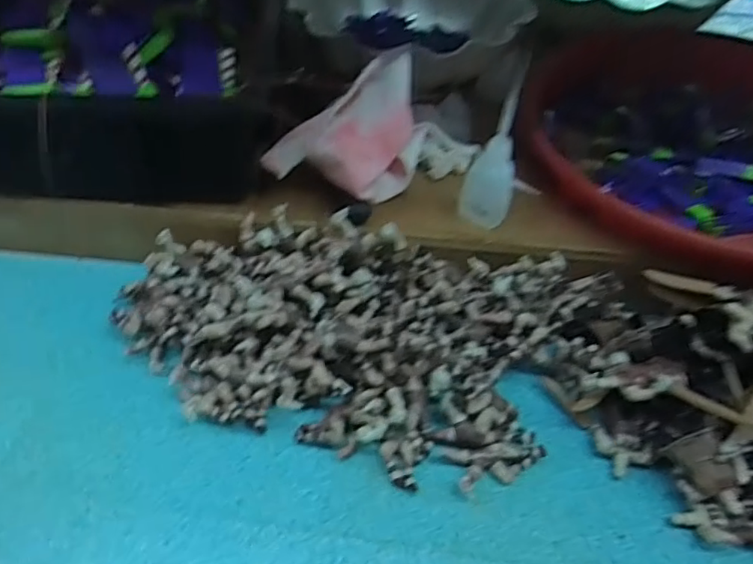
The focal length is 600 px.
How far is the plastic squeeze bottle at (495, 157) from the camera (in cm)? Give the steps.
Opposite edges: (528, 52), (478, 227)
Physical size: about 12.2 cm
Apparent size = sqrt((528 - 478)^2 + (227 - 52)^2) = 182 px
Distance = focal length * physical size / apparent size = 600 * 12.2 / 182 = 40.2 cm
